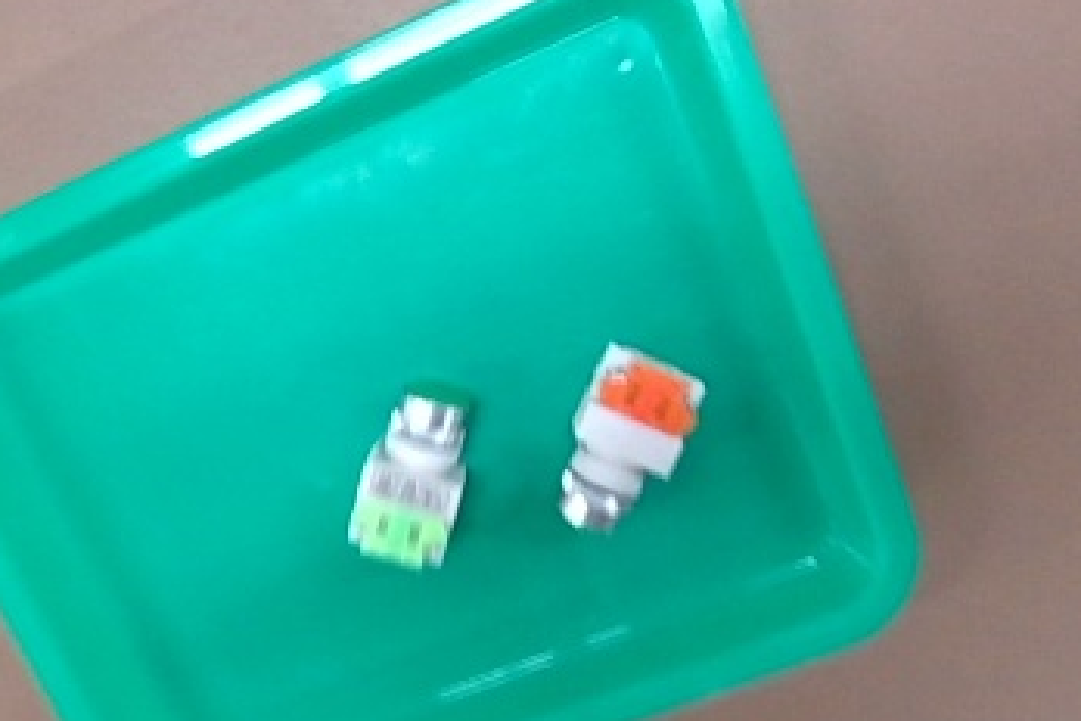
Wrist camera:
the green-faced button at pixel x=408, y=492 range from camera = 43.7 cm
est. length of the green-faced button at pixel x=408, y=492 = 6.2 cm
the green-faced button at pixel x=408, y=492_width = 3.7 cm
dist the orange-faced button at pixel x=635, y=427 to the green tray at pixel x=172, y=517 = 18.5 cm
the orange-faced button at pixel x=635, y=427 depth from viewpoint = 41.9 cm
